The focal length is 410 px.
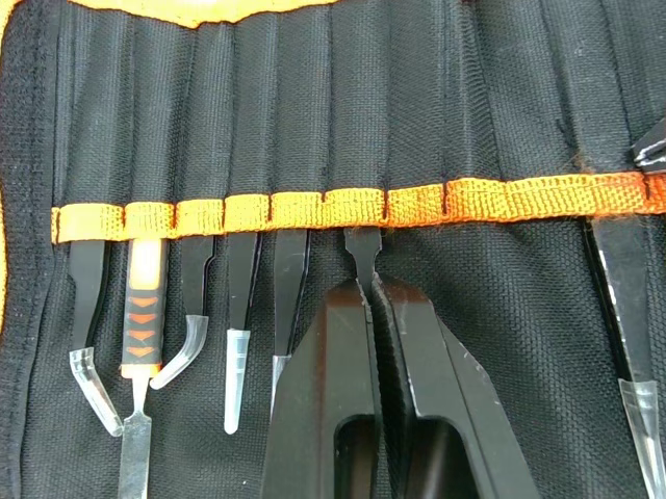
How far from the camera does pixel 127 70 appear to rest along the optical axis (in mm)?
120

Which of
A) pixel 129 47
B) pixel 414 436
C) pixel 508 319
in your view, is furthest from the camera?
pixel 129 47

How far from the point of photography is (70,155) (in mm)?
117

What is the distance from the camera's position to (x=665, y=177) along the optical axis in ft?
0.305

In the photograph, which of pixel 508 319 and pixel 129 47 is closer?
pixel 508 319

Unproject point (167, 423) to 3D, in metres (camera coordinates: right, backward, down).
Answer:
(-0.045, -0.111, 0.048)

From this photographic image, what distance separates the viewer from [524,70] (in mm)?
104

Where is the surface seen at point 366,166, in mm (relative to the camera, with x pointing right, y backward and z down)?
(9, -106, -21)

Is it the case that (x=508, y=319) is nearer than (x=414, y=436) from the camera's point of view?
No

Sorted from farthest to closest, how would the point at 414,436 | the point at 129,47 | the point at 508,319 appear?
the point at 129,47 → the point at 508,319 → the point at 414,436

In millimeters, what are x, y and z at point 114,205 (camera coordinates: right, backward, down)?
(-60, -113, -12)

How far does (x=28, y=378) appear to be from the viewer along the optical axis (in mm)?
110

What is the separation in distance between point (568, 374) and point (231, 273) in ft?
0.277

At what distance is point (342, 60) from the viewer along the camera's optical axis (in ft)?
0.367

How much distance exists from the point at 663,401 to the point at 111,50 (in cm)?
16.8

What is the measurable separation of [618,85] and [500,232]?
4.8 centimetres

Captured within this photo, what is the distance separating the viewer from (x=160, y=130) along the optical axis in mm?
116

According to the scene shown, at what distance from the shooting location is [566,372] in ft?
0.298

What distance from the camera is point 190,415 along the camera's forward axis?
0.363ft

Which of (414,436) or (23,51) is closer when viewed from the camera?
(414,436)

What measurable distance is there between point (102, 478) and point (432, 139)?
124mm

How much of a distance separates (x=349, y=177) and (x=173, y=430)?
0.083m
